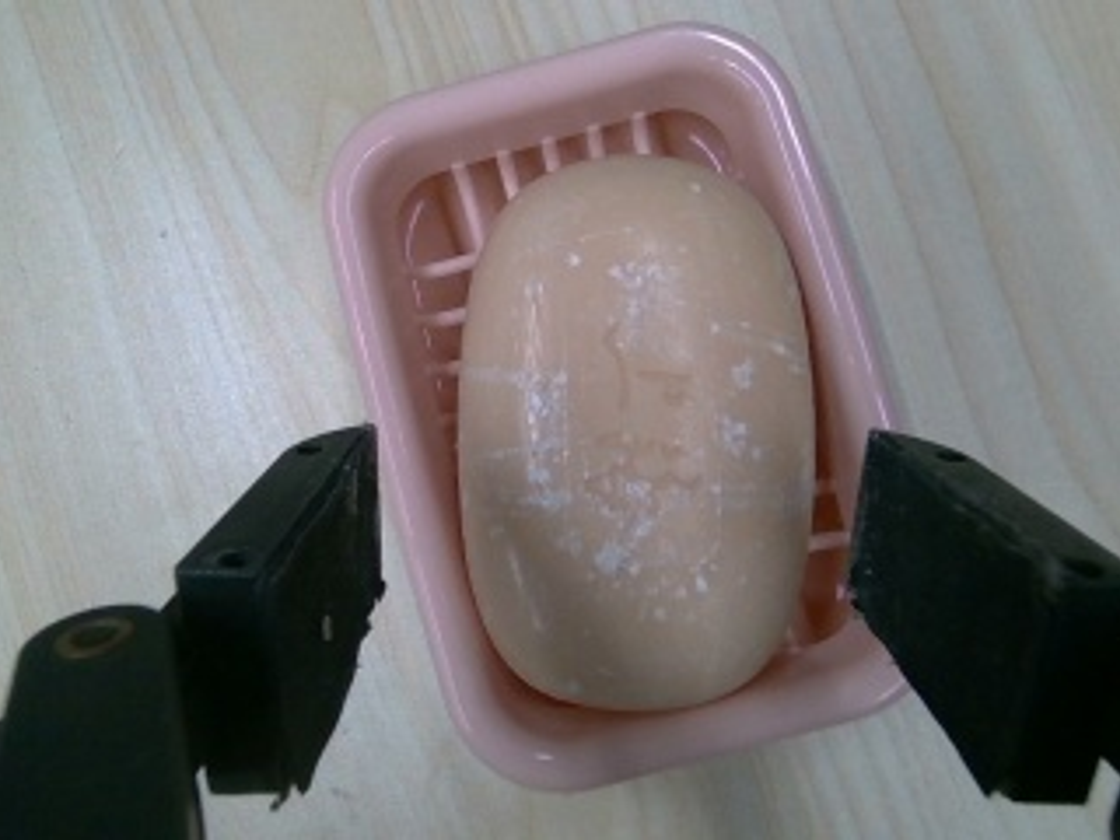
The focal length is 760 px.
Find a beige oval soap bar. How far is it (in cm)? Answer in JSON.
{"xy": [638, 421], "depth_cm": 11.6}
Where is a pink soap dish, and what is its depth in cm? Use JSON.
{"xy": [673, 92], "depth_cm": 13.6}
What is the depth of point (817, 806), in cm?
15.4
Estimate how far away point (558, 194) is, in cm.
12.4
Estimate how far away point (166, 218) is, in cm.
16.9
